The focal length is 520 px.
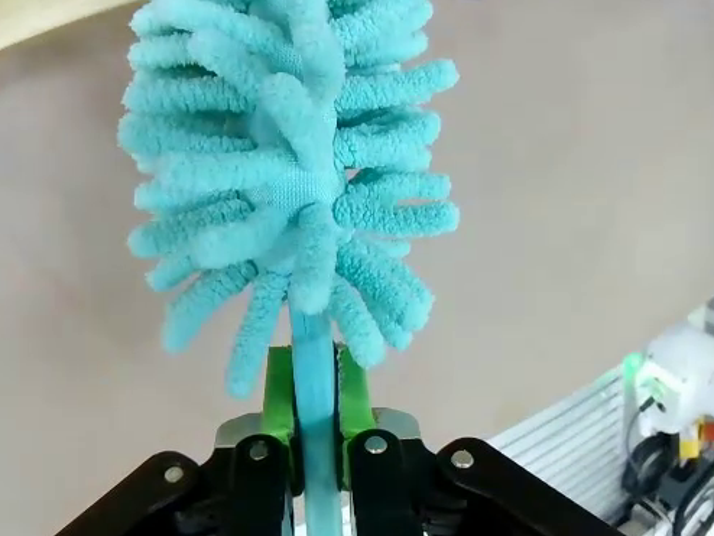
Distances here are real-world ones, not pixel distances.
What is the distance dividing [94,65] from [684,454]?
1058 mm

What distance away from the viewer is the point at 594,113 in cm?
44.2

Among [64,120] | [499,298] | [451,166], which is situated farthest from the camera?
[499,298]

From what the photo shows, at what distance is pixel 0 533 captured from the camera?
0.330 metres

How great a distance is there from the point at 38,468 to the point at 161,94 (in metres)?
0.369

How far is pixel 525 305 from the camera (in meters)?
0.461

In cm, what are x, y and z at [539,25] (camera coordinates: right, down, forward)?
(16.0, -20.6, 39.9)

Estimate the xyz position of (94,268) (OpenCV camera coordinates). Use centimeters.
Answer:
(-17.4, 0.1, 31.8)

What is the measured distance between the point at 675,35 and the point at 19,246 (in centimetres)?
65.0

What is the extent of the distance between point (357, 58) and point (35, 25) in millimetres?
125

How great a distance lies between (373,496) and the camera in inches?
3.69

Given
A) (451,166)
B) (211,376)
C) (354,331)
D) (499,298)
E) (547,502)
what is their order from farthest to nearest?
(499,298)
(451,166)
(211,376)
(354,331)
(547,502)

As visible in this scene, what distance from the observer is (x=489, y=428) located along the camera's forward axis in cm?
48.3

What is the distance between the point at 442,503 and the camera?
0.100 meters

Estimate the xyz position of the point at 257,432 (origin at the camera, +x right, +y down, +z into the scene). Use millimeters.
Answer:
(-22, 37, 111)

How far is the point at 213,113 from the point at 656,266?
0.566m

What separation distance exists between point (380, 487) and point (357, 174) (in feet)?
0.210

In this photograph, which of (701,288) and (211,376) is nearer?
(211,376)

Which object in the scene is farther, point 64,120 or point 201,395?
point 201,395

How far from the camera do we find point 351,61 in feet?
0.334

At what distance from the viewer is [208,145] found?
9.6 centimetres

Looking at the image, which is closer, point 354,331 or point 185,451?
point 354,331

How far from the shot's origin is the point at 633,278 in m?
0.514
